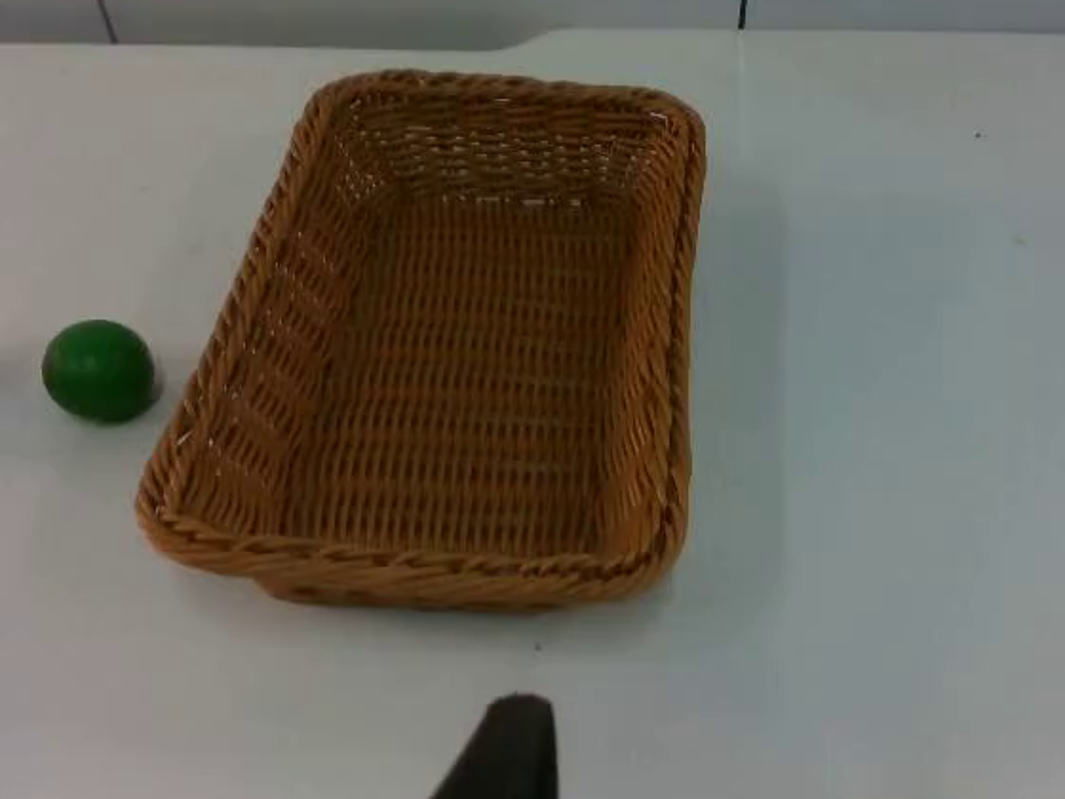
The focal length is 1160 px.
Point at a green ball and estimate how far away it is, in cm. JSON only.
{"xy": [99, 371], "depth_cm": 49.1}
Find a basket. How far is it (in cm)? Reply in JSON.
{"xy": [432, 411], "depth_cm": 52.1}
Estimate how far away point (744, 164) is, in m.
0.657
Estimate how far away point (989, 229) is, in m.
0.620
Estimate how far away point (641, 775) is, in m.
0.418
